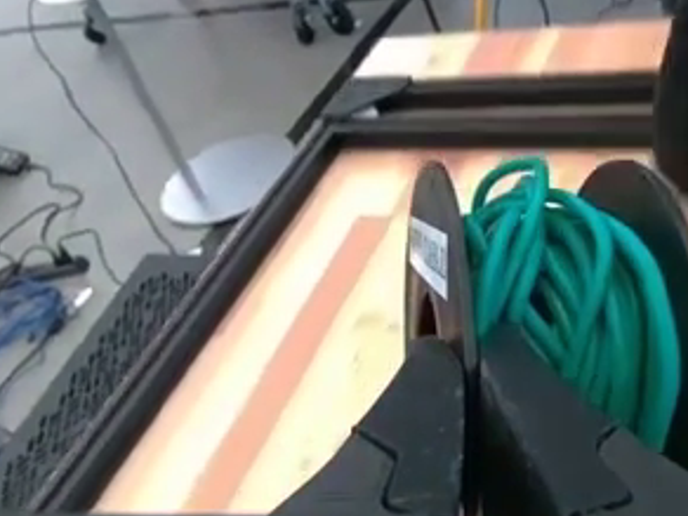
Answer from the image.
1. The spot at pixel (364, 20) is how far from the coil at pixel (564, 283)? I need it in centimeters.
roughly 259.2 centimeters
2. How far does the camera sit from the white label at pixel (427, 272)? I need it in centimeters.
Close to 11.5 centimeters.
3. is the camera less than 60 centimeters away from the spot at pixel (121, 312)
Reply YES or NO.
NO
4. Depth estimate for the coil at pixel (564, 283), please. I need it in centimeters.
It's about 10.4 centimeters away.
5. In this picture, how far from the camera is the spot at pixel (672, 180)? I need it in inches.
Close to 5.2 inches.
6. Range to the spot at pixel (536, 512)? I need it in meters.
It's 0.068 meters away.
